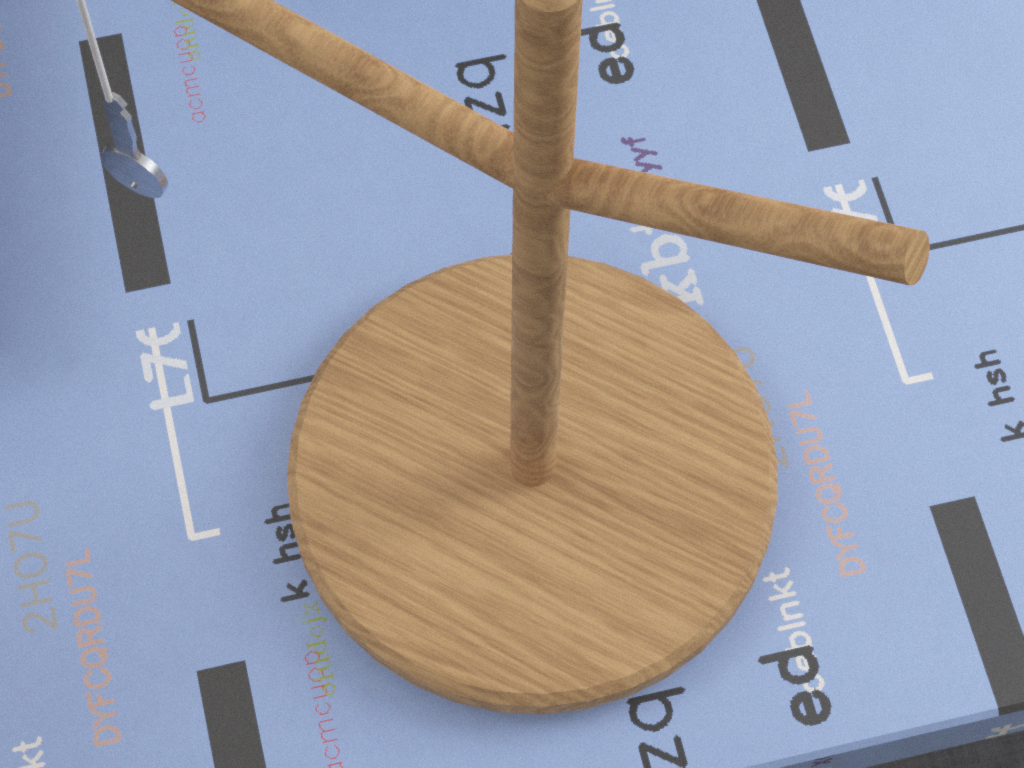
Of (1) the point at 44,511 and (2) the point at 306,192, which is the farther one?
(2) the point at 306,192

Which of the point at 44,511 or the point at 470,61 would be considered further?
the point at 470,61

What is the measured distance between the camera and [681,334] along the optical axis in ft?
2.35

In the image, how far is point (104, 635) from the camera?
68.6cm

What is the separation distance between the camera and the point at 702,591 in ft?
2.23

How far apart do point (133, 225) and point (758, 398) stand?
0.706 feet

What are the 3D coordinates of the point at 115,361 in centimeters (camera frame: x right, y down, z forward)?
(-12.8, -0.7, 72.6)

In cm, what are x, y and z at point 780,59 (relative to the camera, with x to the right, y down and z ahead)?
(9.3, -11.2, 77.6)

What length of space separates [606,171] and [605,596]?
0.19 meters

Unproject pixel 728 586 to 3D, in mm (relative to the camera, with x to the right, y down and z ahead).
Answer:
(66, 61, 679)

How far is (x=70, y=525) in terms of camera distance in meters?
0.70

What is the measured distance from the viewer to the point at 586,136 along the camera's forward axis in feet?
2.50

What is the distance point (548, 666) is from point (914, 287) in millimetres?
182

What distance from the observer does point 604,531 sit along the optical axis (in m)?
0.69

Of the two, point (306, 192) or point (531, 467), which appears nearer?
point (531, 467)

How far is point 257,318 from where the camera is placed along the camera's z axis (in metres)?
0.73

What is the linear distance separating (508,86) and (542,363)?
18.5 centimetres

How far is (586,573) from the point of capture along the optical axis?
2.234ft

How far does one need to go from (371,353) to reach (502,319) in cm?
4.3

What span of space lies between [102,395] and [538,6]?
0.30m

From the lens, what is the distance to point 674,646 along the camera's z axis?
67.1 cm
